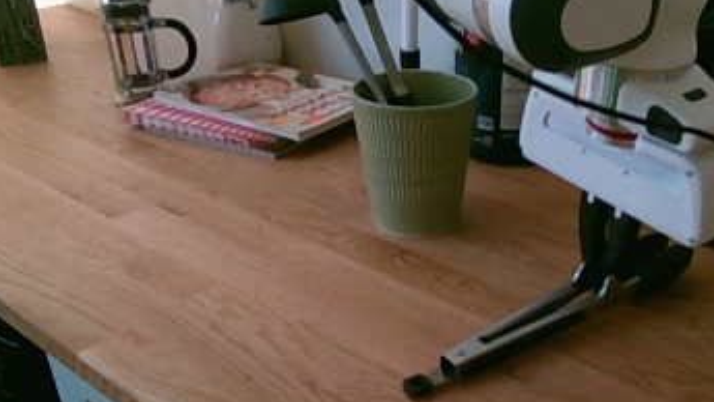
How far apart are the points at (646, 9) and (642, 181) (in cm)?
14.3
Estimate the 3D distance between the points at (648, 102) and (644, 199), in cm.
8.5
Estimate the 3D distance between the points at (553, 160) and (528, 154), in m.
0.031
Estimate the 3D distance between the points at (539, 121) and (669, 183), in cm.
13.9
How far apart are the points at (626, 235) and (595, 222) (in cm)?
3.3
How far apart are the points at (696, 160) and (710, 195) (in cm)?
3.0
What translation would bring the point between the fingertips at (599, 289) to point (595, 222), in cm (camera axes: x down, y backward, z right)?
-5.6, 4.1, -1.1
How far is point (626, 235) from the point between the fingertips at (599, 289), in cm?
7.8
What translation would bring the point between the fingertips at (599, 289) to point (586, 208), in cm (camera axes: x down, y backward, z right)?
-6.9, 3.9, -1.8
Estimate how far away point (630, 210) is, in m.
0.650
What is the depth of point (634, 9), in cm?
51.9
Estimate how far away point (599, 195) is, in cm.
67.3
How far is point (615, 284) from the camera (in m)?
0.722
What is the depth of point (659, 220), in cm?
62.9
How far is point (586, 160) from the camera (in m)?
0.668
